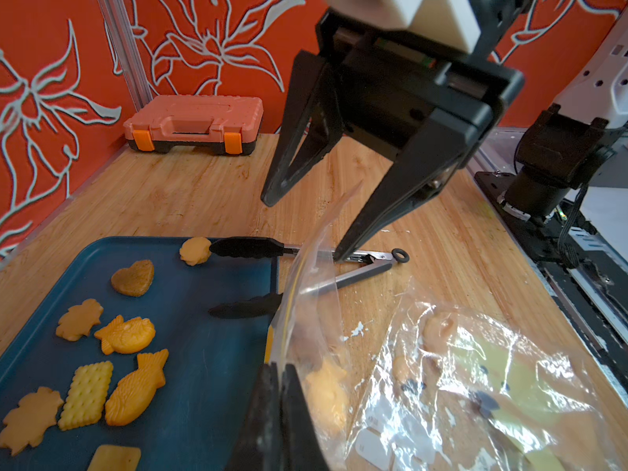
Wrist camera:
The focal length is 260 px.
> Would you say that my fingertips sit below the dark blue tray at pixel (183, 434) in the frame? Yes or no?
no
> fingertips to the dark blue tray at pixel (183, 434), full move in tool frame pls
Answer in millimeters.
left 82 millimeters; down 158 millimeters; forward 62 millimeters
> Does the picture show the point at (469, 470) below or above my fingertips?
below
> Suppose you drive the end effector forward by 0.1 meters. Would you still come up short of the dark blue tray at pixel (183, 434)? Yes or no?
no
